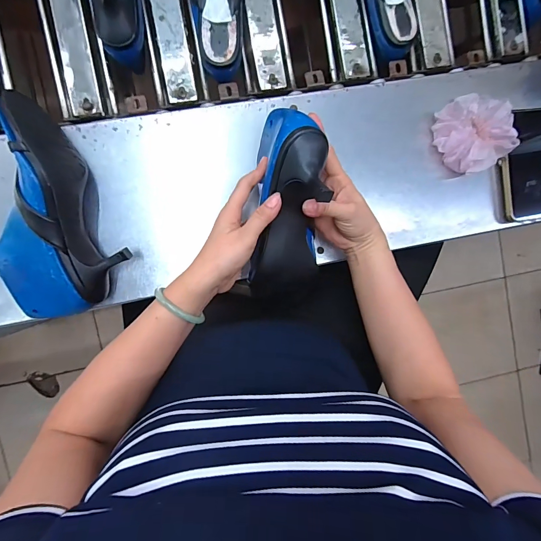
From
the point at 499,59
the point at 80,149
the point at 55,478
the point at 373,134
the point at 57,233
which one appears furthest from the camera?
the point at 499,59

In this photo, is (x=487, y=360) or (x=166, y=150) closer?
(x=166, y=150)

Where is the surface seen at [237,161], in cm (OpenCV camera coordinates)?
(-4.7, -15.4, 46.5)

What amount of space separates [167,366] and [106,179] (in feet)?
0.857

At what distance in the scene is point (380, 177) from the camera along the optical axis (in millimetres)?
484

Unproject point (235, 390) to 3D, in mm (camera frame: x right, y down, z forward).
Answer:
(-39, 133, 366)

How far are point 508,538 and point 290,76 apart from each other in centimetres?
55.4

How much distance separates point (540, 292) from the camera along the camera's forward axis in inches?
52.59

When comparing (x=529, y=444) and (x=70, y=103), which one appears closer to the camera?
(x=70, y=103)

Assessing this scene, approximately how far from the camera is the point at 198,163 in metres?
0.458

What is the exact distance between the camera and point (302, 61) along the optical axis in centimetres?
72.8

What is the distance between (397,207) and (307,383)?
0.293 m

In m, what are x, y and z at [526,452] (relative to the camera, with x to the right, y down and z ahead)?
(1.094, 0.778, 1.405)

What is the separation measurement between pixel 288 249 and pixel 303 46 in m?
0.569

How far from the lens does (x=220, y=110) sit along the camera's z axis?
17.78 inches

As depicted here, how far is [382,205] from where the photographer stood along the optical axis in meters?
0.489

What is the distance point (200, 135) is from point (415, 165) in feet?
1.043

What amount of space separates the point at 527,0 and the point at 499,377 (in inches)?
53.43

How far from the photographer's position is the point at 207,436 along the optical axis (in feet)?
0.824

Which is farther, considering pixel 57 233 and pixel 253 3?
pixel 253 3

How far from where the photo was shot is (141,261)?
1.477ft

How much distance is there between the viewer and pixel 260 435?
259 mm

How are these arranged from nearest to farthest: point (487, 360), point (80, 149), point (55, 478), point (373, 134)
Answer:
point (55, 478) < point (80, 149) < point (373, 134) < point (487, 360)
